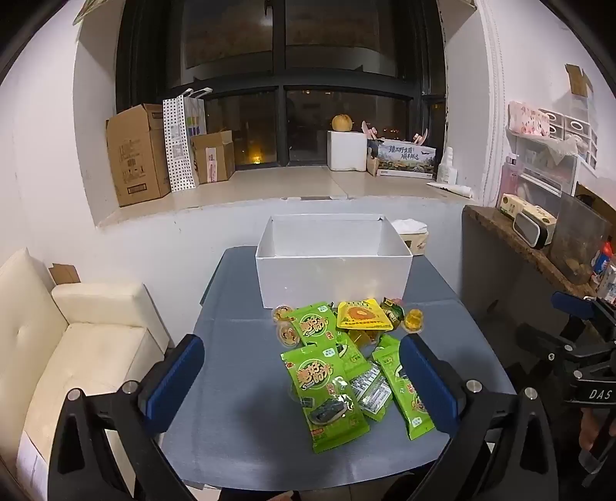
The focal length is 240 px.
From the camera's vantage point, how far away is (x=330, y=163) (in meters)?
0.981

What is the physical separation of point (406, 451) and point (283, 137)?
120.5 centimetres

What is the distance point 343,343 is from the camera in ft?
1.138

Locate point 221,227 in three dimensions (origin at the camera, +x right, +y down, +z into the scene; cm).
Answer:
(-24.8, -11.9, 67.8)

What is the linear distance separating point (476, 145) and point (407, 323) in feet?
2.551

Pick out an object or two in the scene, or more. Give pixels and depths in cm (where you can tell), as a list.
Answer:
- cream sofa (77, 347)
- grey table (239, 385): 32.2 cm
- yellow triangular packet (364, 314): 37.7 cm
- open white box (332, 269): 41.7 cm

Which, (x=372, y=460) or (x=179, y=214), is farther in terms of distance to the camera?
(x=179, y=214)

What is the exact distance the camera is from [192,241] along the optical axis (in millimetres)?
692

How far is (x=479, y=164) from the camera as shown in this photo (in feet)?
2.144

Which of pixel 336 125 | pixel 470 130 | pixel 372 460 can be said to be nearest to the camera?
pixel 372 460

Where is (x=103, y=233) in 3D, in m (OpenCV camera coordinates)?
(-0.723, -0.121, 0.625)

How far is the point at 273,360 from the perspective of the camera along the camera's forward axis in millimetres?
364

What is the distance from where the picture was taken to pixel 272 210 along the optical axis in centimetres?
66.8

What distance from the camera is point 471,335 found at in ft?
1.221

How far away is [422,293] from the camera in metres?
0.491

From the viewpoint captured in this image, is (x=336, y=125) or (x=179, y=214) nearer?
(x=179, y=214)

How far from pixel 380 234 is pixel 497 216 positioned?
0.519 metres

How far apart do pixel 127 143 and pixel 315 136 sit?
0.869 m
